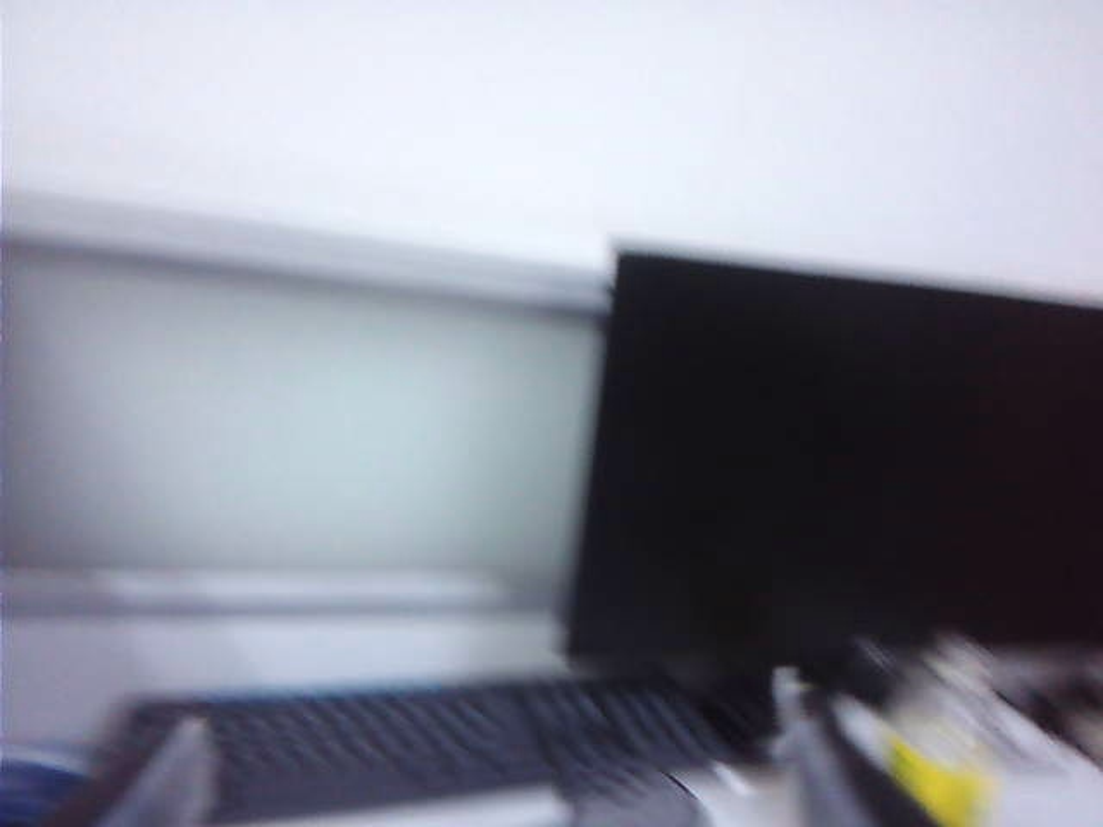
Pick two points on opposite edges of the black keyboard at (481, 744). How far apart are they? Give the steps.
Physical size ≈ 35.8 cm
Edges: (219, 759), (714, 731)
Size in pixels = √((714 - 219)² + (759 - 731)²) = 496 px
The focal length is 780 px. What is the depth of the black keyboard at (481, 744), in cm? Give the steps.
Depth = focal length · physical size / size in pixels = 780 · 35.8 / 496 = 56.3 cm
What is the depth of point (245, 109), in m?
0.536
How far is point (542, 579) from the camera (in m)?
0.683
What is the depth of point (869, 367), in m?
0.591
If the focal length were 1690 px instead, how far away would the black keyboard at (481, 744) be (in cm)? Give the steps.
Depth = focal length · physical size / size in pixels = 1690 · 35.8 / 496 = 122.0 cm
